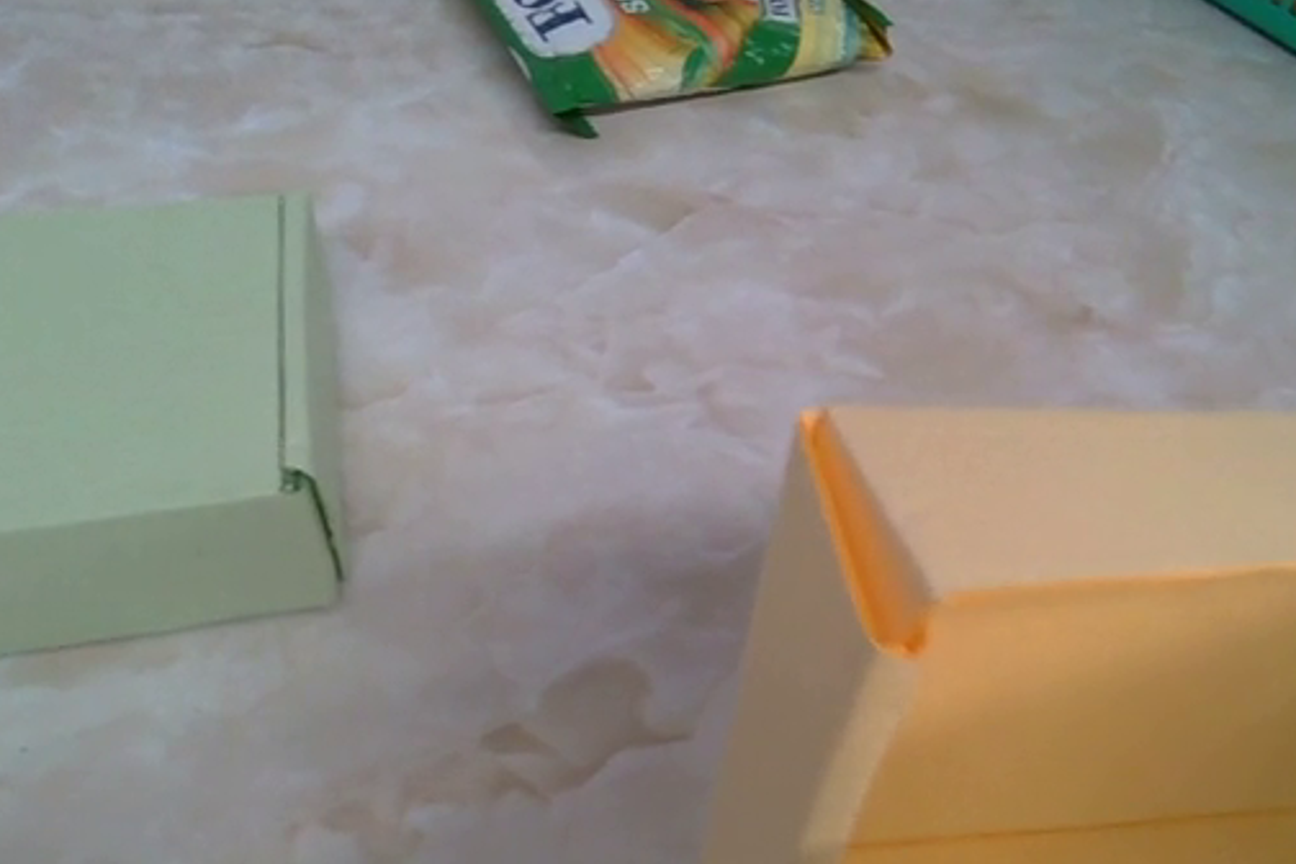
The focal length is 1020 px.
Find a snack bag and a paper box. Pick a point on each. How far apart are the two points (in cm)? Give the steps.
Snack bag: at (603, 21), depth ≈ 36.4 cm
Paper box: at (1215, 669), depth ≈ 18.1 cm
Offset in the image plane ≈ 25.3 cm
Depth offset = 36.4 - 18.1 = 18.3 cm
Distance = sqrt(offset in the image plane^2 + depth offset^2) = sqrt(25.3^2 + 18.3^2) = 31.2 cm
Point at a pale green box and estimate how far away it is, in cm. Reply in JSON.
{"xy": [129, 366], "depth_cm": 22.2}
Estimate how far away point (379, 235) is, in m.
0.320
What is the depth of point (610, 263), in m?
0.324
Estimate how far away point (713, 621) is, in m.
0.248
